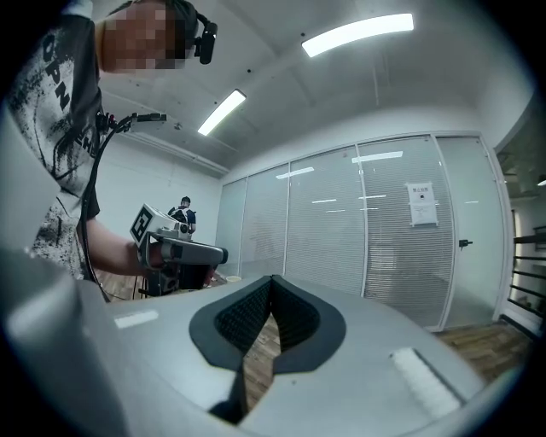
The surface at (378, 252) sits 1.16 m from the camera.
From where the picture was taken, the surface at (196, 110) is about 2.14 m away.
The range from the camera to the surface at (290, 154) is 2.13 m.
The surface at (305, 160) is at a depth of 1.92 m.
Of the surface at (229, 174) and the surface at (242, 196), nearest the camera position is the surface at (242, 196).
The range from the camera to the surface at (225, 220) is 2.93 m.
